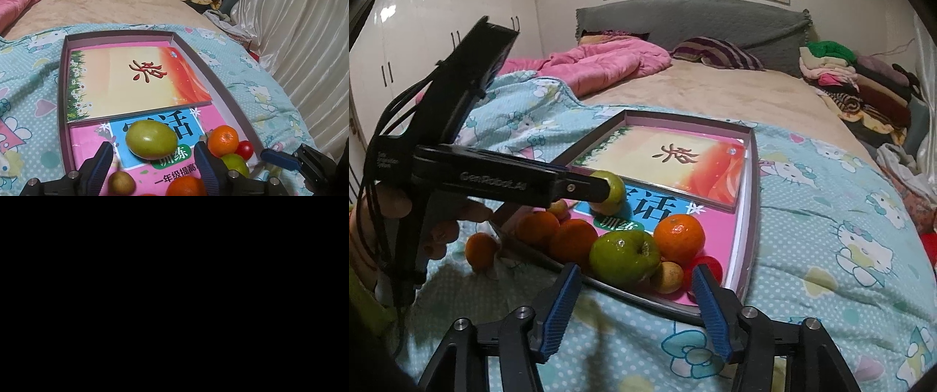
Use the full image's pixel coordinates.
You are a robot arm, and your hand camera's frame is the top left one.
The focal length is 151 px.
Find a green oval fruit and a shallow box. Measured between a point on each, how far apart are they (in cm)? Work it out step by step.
Green oval fruit: pixel (151, 139), depth ≈ 13.4 cm
Shallow box: pixel (62, 85), depth ≈ 15.9 cm
Offset across the image ≈ 12.3 cm
Depth offset = 15.9 - 13.4 = 2.5 cm
Straight-line distance = sqrt(offset across the image^2 + depth offset^2) = sqrt(12.3^2 + 2.5^2) = 12.6 cm
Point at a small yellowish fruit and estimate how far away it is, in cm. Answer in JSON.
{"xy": [122, 183], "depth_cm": 11.5}
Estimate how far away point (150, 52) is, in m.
0.26
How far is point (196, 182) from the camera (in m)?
0.12
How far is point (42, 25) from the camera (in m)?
0.27
